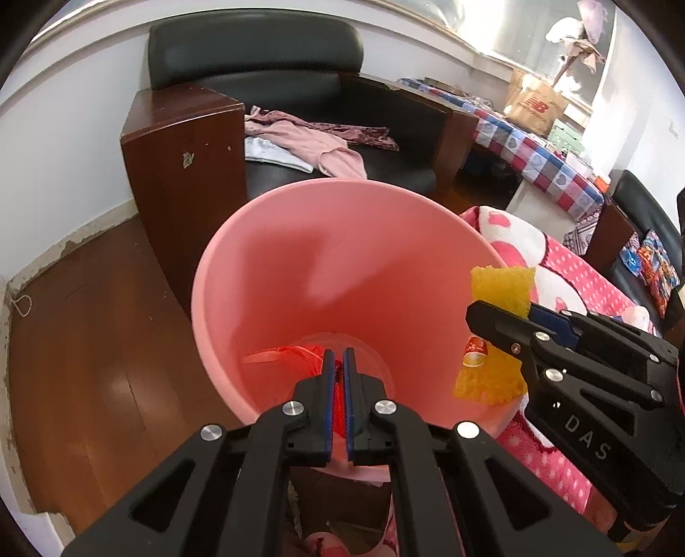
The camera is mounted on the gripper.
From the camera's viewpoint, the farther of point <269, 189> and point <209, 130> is point <269, 189>.
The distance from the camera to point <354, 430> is 73 mm.
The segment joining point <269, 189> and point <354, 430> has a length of 482 mm.
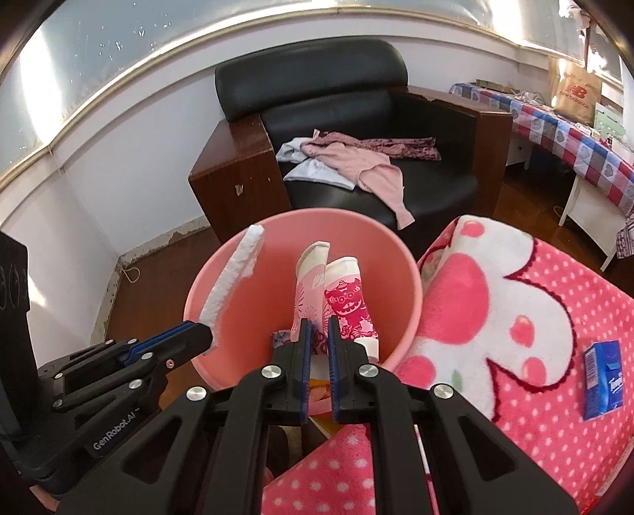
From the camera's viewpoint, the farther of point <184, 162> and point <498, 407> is point <184, 162>.
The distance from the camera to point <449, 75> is 1010 mm.
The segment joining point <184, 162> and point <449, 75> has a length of 1607 mm.
